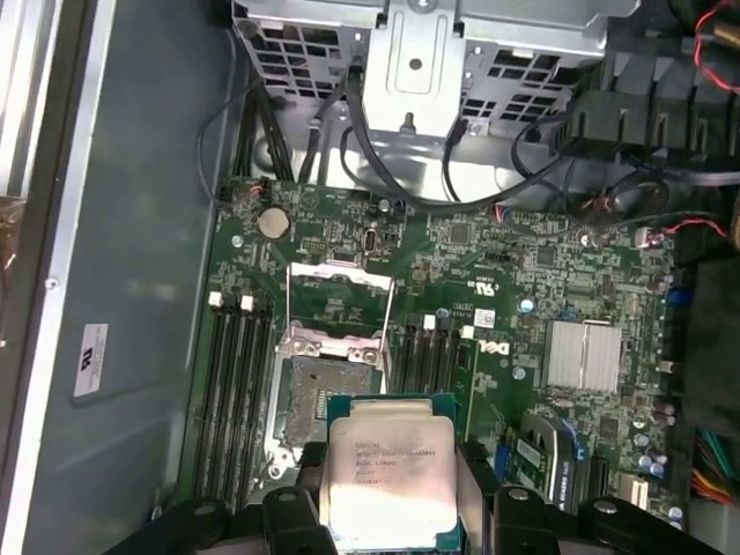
- Could you work out the distance between the surface at (347, 430) and the surface at (498, 93)?
1: 22.6 centimeters
2: 35.0 centimeters
- 1: 22.6 centimeters
- Which of these two is further from the camera: the surface at (723, 341), the surface at (510, 183)?
1: the surface at (510, 183)
2: the surface at (723, 341)
- 1: the surface at (510, 183)
- Which has the larger depth value, the surface at (509, 87) or the surface at (347, 430)?
1: the surface at (509, 87)
2: the surface at (347, 430)
- 1: the surface at (509, 87)
- i need the depth for the surface at (498, 93)
1: 58.7 centimeters
2: 28.0 centimeters
- 2: 28.0 centimeters
- The surface at (621, 79) is how far from the camera?
1: 13.6 centimeters
2: 23.1 centimeters
- 2: 23.1 centimeters
- is the camera less than 10 centimeters away from the surface at (186, 195)
1: No
2: Yes
- 1: No
